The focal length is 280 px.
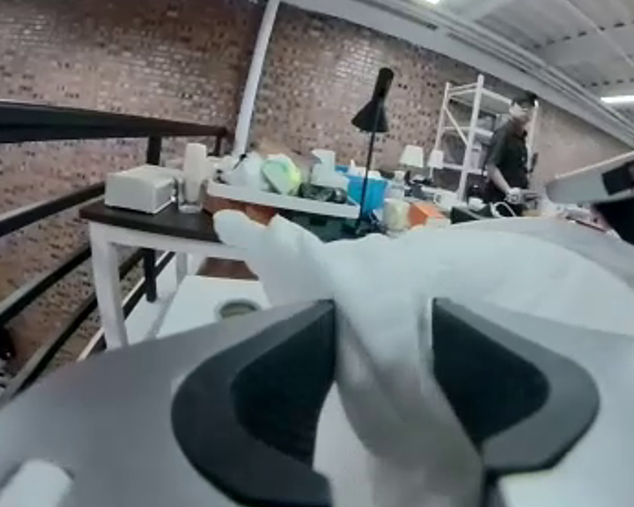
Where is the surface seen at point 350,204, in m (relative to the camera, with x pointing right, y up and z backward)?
(0.092, 0.136, -0.785)

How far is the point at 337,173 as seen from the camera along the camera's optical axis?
0.82 metres

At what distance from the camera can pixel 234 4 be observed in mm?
2062

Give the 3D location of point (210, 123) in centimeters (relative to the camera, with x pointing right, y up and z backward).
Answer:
(-108.4, 118.2, -250.5)

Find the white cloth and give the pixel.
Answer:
[396,439]

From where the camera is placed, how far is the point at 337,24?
222.9 cm

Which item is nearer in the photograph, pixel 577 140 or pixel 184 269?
pixel 184 269

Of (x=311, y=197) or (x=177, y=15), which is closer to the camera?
(x=311, y=197)

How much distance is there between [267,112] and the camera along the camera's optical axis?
2521 mm

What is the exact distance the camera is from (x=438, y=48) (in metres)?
2.39

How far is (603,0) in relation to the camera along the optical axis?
96.9 centimetres

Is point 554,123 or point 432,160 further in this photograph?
point 554,123

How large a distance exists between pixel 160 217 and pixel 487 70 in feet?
12.44

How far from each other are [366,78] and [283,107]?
93.7 cm

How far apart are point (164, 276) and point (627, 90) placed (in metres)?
6.08

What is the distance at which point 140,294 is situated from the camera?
4.255ft

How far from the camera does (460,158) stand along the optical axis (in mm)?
2894

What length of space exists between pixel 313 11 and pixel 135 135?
2.42 metres
